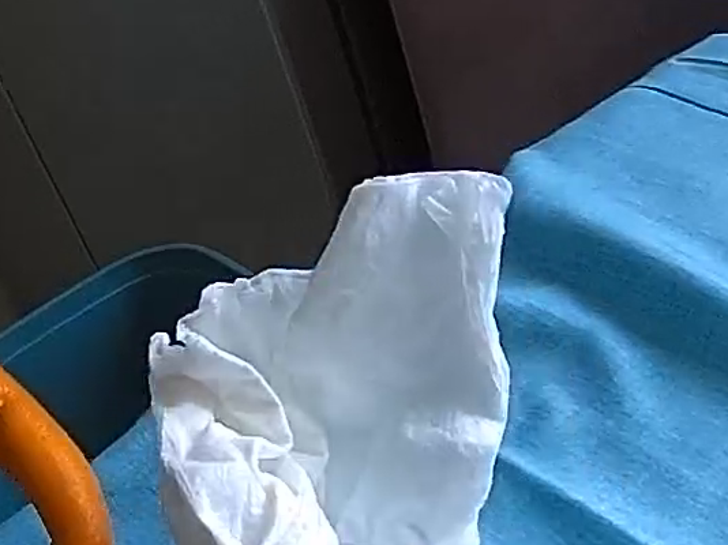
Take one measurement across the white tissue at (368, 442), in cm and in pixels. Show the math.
True span ~ 5.5 cm
Opposite edges: (161, 439), (499, 444)
Span in the image = sqrt((499 - 161)**2 + (444 - 439)**2) = 338 px
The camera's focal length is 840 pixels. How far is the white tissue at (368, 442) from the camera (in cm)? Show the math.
Distance from the camera = focal length * true span / span in the image = 840 * 5.5 / 338 = 13.7 cm
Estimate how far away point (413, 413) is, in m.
0.134
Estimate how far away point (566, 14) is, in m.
0.548
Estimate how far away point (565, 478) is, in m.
0.190
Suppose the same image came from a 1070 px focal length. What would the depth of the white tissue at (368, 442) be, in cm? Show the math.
Distance from the camera = focal length * true span / span in the image = 1070 * 5.5 / 338 = 17.4 cm
